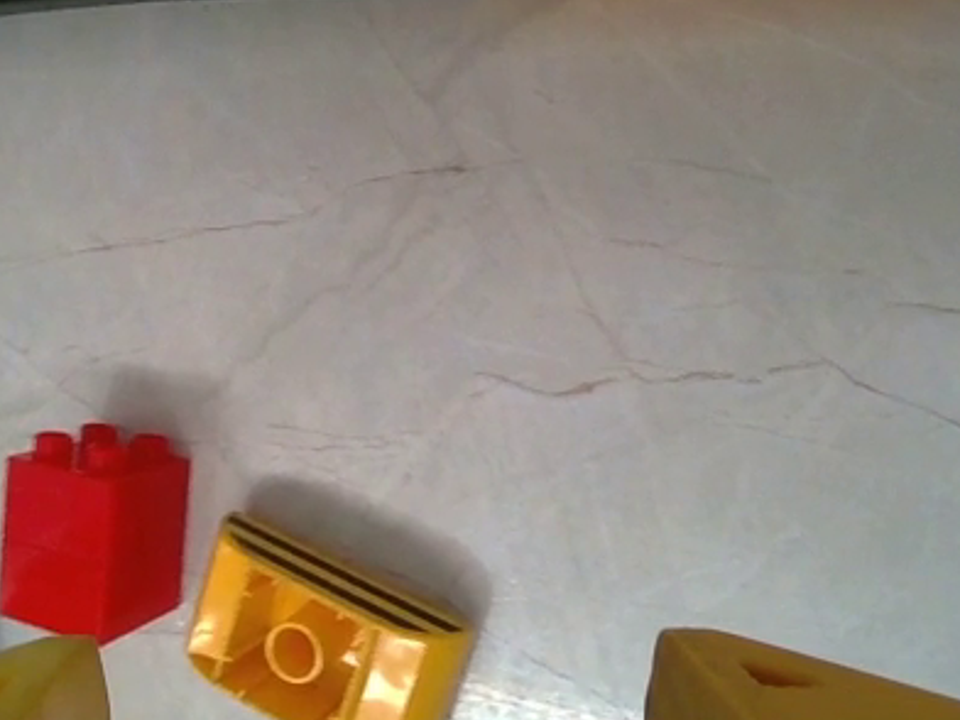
From the viewpoint of the camera, is the upturned yellow lego at (322, 640) to the right or left of the red lego at (94, 530)? -> right
With the red lego at (94, 530) as the fixed target, is the upturned yellow lego at (322, 640) moved down or up in the image? -> up
